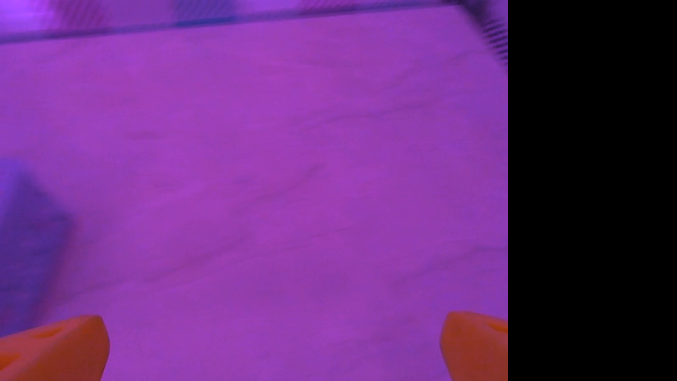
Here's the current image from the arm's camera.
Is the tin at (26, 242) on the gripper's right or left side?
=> Relative to the gripper, the tin at (26, 242) is on the left.
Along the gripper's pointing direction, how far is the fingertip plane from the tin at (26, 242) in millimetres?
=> Along the gripper's pointing direction, the tin at (26, 242) lies ahead of the fingertips by 140 millimetres.
